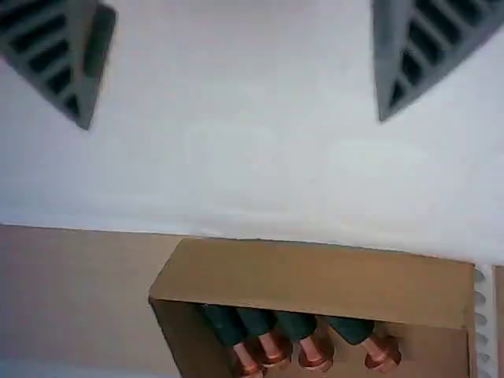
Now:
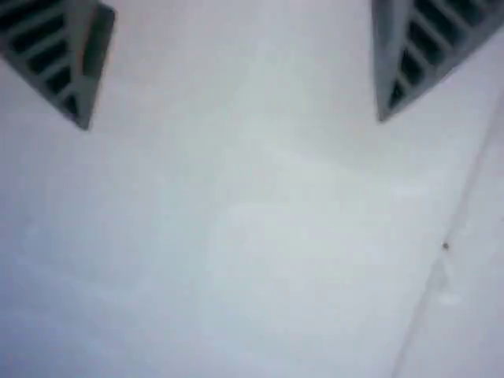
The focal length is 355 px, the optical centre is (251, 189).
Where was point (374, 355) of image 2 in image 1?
out of view
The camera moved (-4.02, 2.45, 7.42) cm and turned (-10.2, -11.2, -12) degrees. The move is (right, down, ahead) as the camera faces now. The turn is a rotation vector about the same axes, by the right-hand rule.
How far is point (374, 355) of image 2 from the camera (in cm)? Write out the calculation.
Match in image 1: out of view, so can't triangulate
Depth by eye ≈ 16.3 cm
